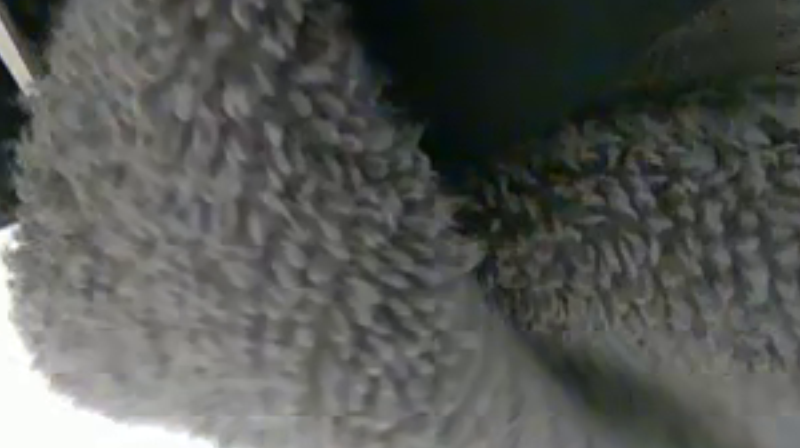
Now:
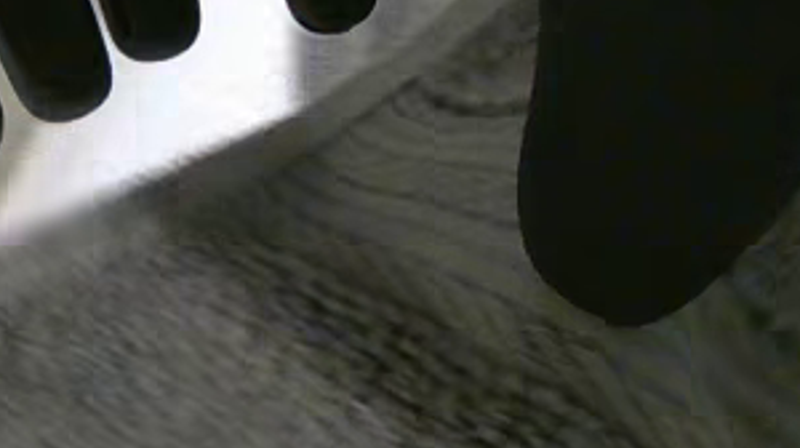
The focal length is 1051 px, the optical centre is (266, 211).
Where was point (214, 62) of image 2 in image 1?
hidden
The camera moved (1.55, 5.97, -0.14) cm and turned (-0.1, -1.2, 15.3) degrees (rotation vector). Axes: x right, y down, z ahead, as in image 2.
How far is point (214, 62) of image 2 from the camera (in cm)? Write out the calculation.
Same point in image 1: hidden, so can't triangulate
Depth by eye ≈ 45.5 cm
